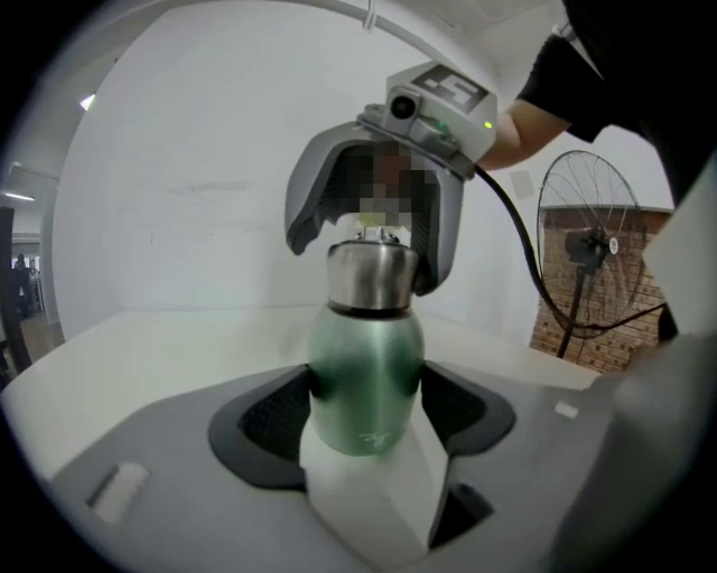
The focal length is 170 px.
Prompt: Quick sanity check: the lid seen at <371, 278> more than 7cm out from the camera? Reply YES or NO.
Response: YES

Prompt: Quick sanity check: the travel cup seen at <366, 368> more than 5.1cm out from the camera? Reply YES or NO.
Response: YES

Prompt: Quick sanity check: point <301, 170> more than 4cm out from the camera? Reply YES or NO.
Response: YES

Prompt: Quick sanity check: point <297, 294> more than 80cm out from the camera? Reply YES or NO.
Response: NO

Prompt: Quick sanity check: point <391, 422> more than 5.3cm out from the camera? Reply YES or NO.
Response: YES

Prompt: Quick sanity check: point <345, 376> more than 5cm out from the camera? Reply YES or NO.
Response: YES

